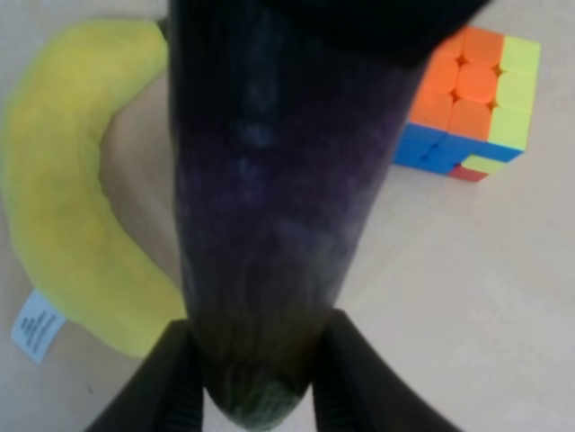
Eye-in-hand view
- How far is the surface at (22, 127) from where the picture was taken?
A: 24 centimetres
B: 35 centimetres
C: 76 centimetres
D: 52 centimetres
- A
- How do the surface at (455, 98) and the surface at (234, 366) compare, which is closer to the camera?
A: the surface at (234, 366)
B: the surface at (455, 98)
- A
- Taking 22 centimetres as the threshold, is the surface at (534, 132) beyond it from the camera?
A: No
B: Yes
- B
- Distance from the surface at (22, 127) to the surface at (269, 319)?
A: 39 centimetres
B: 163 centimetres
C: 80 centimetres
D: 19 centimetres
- D
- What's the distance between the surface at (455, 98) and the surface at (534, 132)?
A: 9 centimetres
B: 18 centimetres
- A
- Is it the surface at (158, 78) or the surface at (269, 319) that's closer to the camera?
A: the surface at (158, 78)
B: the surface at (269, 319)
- B
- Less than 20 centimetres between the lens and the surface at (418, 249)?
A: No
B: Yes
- A
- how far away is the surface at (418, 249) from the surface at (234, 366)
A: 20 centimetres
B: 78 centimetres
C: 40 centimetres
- A
